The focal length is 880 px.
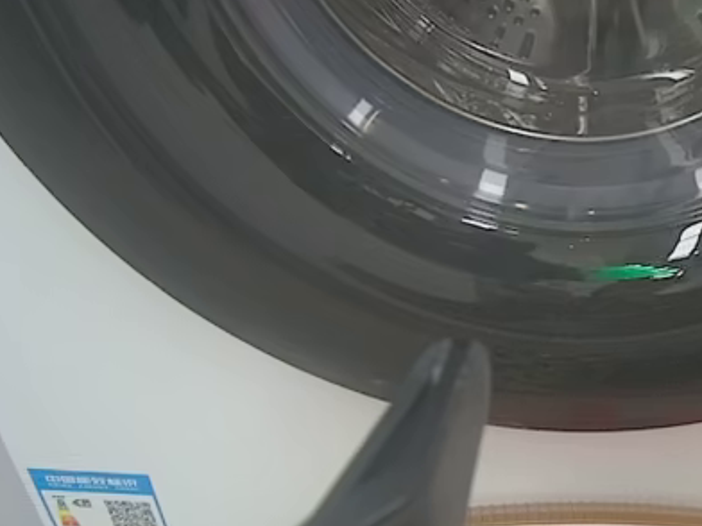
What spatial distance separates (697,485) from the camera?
52.5 centimetres

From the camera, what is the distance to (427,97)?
17.48 inches

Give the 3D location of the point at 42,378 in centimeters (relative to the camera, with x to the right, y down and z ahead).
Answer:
(-16.2, 6.5, 55.7)

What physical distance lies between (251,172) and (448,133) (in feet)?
0.31

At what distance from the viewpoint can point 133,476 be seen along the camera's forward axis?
59.4 centimetres

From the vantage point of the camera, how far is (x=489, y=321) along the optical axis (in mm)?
451

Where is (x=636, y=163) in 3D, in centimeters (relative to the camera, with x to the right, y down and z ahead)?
(14.3, -5.2, 43.1)

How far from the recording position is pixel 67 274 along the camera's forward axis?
507 mm

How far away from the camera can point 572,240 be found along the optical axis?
0.44 meters

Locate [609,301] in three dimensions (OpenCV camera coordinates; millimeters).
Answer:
(128, 20, 430)

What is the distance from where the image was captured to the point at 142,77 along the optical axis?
0.44 metres

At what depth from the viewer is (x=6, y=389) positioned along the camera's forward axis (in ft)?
1.86

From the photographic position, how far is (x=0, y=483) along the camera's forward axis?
30.58 inches
